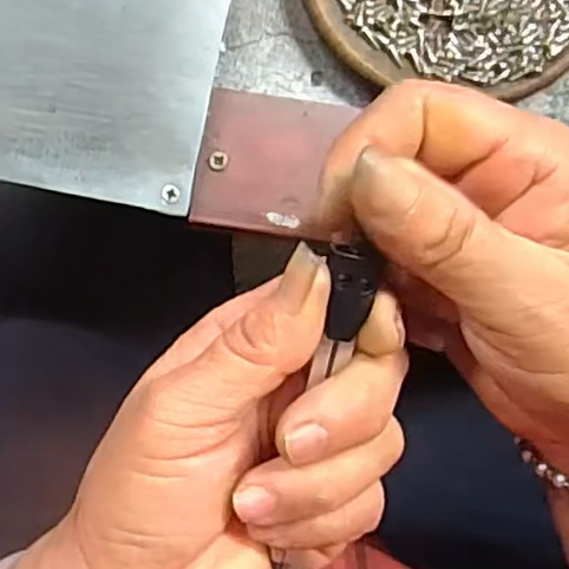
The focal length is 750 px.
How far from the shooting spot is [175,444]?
0.642ft

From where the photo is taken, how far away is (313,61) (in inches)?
10.86

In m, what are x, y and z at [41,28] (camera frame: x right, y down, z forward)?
(-0.087, -0.092, 0.254)

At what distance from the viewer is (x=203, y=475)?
0.199m

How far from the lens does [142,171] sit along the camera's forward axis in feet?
0.855

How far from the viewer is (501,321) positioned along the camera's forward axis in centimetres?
19.0

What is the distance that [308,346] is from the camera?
0.197 meters

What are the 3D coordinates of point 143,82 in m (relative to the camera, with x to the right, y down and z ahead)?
(-0.051, -0.073, 0.260)

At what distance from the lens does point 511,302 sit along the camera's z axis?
0.614 feet

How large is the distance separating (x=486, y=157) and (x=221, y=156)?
106 mm

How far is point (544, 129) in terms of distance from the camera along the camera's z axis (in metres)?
0.194

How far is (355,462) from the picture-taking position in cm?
20.5

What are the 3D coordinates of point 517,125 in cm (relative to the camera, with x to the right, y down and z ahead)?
(5.8, -4.0, 19.3)
